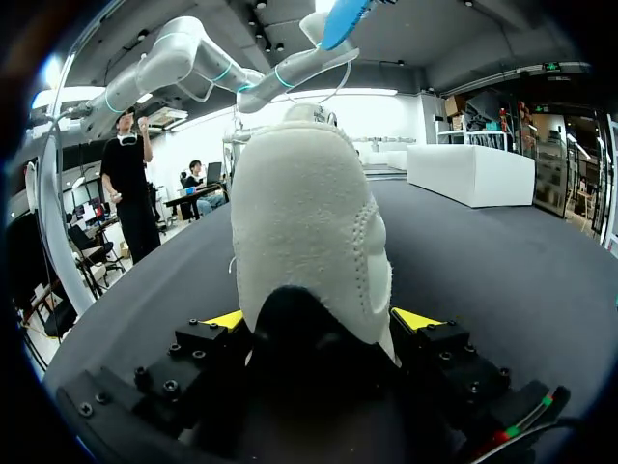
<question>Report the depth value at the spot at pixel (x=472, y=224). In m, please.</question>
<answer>0.28 m.</answer>
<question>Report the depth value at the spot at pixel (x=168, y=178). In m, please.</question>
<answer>4.29 m.</answer>
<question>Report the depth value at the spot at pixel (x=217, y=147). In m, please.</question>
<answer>4.20 m.</answer>
